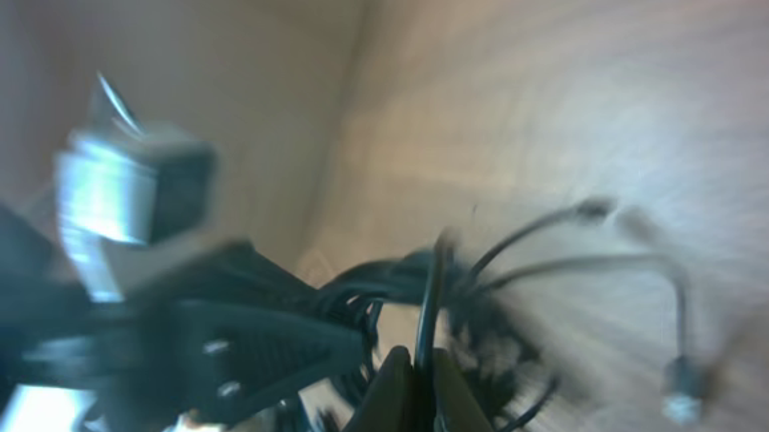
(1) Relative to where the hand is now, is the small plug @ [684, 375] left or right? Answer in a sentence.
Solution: The lateral correction needed for the small plug @ [684, 375] is to the right.
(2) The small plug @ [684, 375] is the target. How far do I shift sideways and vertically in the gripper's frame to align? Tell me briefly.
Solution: You'd move 13.6 cm to the right and 9.9 cm down.
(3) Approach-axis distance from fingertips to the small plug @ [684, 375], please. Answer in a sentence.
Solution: The axial distance from the jaws to the small plug @ [684, 375] is 9.5 cm.
